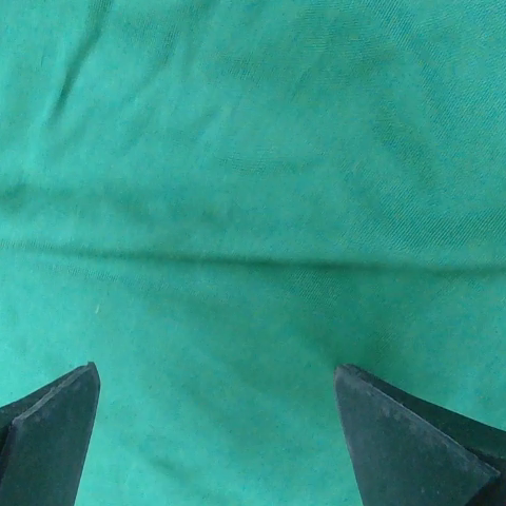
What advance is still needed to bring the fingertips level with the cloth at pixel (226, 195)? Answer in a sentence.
The gripper's remaining advance to be level with the cloth at pixel (226, 195) is 0.044 m.
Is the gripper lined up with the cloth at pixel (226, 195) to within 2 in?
yes
